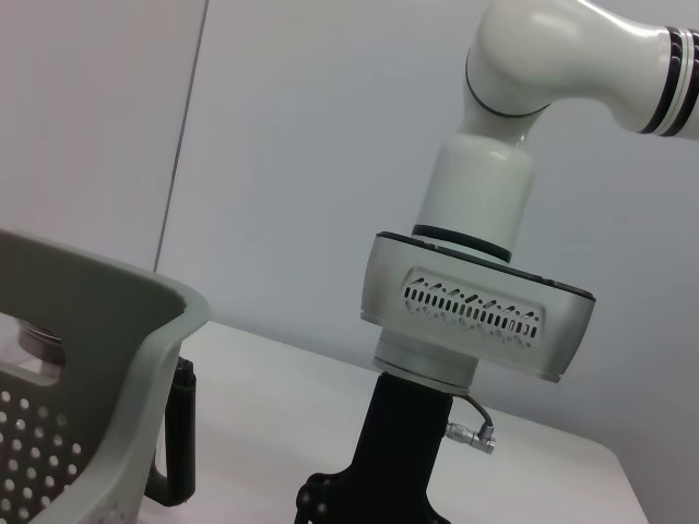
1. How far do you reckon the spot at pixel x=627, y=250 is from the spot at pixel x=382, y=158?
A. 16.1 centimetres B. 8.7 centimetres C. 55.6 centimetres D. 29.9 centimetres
D
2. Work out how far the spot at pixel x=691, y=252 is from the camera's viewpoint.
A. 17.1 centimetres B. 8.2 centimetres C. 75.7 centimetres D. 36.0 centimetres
C
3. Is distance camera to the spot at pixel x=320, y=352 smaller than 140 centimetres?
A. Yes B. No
A
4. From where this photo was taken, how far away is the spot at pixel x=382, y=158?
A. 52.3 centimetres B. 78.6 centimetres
B
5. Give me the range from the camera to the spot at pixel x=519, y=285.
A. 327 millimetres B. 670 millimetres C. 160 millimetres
A
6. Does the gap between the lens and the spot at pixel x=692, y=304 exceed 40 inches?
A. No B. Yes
A
